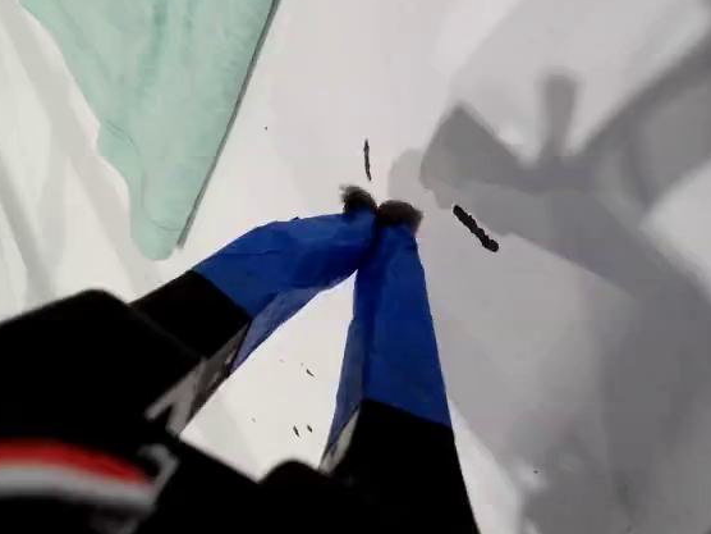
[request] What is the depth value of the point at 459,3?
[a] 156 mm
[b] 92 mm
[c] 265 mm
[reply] a
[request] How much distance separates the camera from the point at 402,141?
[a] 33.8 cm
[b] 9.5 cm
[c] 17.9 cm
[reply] c
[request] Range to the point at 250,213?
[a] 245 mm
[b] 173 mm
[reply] a
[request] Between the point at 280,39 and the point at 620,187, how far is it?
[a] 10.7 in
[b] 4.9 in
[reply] b
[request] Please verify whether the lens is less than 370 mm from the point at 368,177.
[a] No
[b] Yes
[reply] b
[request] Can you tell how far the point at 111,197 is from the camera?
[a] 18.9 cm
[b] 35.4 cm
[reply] b
